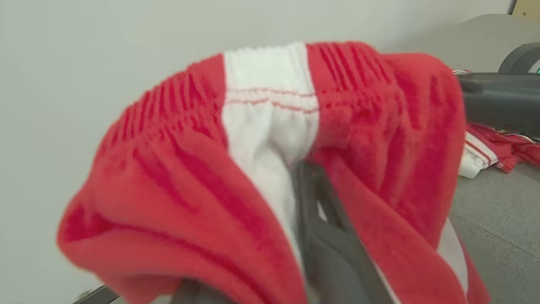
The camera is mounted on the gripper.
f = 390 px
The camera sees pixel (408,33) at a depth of 39 inches.
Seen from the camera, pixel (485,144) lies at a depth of 17 inches.
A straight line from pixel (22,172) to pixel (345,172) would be 19 inches long.
